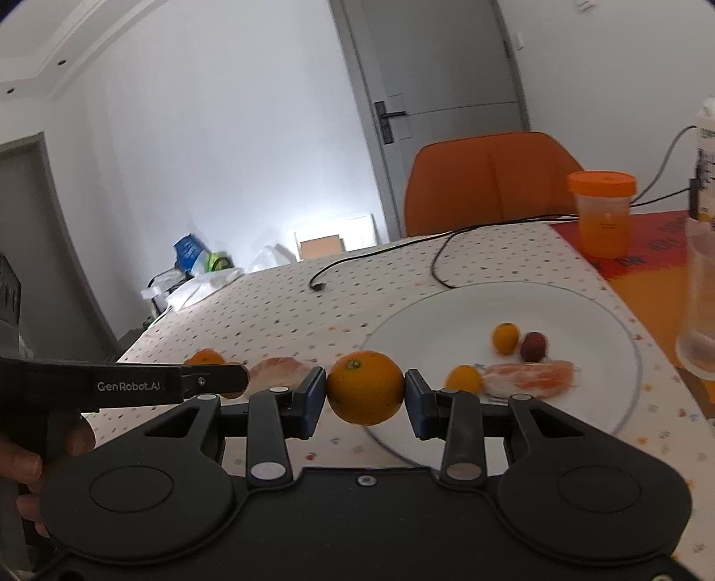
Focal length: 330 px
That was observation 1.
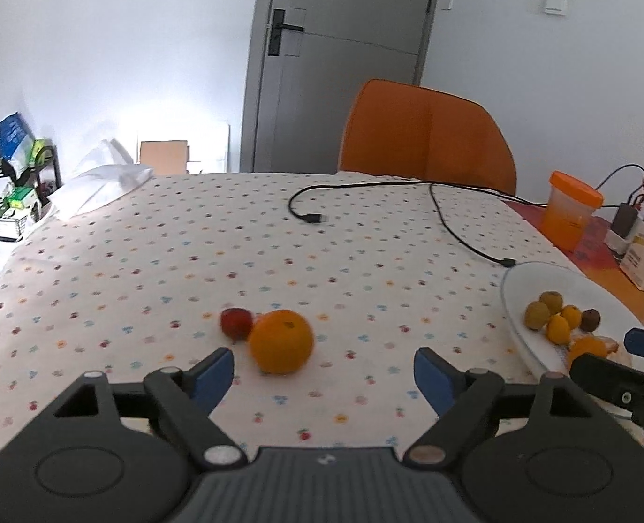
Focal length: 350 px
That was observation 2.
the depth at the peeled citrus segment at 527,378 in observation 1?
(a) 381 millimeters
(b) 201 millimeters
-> b
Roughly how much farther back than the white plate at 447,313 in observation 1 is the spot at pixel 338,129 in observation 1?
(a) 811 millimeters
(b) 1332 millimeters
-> b
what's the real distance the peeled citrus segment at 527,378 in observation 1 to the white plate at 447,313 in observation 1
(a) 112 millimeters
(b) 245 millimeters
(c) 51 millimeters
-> a
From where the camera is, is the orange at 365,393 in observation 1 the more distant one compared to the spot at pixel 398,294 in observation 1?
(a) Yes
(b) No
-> b
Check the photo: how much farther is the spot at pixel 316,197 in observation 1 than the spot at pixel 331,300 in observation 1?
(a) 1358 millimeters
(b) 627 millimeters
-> a
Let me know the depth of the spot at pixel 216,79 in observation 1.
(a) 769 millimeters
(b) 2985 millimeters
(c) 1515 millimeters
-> c
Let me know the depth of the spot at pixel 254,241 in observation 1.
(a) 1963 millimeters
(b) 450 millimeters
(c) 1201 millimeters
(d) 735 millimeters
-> a
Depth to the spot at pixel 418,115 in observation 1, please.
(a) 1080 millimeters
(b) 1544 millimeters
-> b
